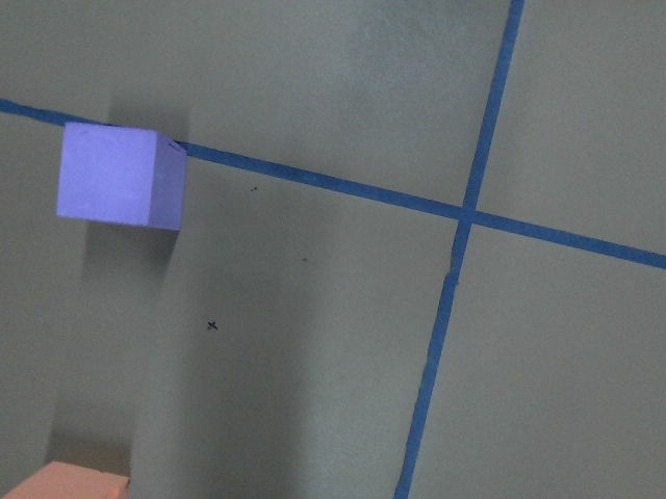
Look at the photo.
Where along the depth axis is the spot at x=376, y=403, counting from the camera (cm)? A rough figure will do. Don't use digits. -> thirty-six centimetres
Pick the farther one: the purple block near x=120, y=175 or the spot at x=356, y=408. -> the spot at x=356, y=408
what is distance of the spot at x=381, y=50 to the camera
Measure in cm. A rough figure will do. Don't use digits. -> thirty-six centimetres
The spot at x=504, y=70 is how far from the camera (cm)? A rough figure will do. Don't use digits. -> thirty-six centimetres
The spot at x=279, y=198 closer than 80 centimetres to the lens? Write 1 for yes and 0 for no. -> 1
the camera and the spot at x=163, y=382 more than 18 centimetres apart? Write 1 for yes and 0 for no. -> 1
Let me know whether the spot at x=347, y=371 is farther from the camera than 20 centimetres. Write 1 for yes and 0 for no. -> 1
